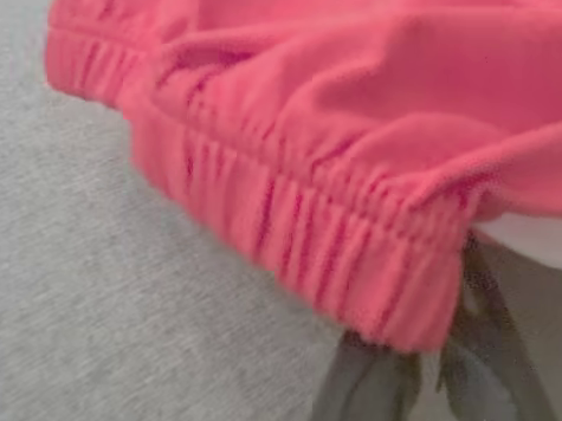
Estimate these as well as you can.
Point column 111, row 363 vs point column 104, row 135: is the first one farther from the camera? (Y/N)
N
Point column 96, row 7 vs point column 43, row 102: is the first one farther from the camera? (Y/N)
N
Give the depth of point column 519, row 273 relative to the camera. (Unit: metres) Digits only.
0.146
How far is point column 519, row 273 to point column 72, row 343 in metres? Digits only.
0.111
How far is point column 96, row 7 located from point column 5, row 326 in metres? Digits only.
0.078
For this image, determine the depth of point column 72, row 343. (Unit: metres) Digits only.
0.151
